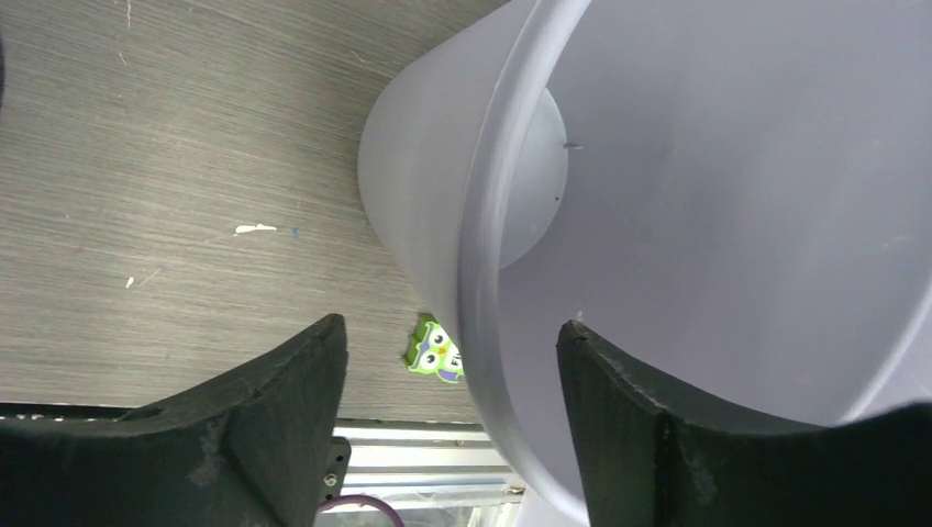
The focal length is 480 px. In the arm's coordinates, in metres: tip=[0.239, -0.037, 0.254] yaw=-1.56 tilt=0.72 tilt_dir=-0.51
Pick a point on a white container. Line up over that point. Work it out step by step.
White container: pixel (732, 249)
Spot straight below the gripper: (450, 326)
Gap right in the picture ≈ 0.223 m
Gap up in the picture ≈ -0.009 m, ignoring height (the point only appears above the landing spot because of the viewpoint)
Picture right, in the arm's axes = (cos(yaw), sin(yaw)) = (cos(-1.56), sin(-1.56)) = (0.011, -1.000)
Picture up, in the arm's axes = (-sin(yaw), cos(yaw)) = (1.000, 0.011)
Move = gap right · picture right + gap up · picture up = 0.223 · (0.011, -1.000) + (-0.009) · (1.000, 0.011) = (-0.007, -0.223) m
Target = tip + move = (0.239, -0.037) + (-0.007, -0.223) = (0.232, -0.260) m
Distance to move = √((-0.007)² + (-0.223)²) = 0.223 m
Already lined up (within 0.02 m)? 0.223 ≥ 0.02, so no
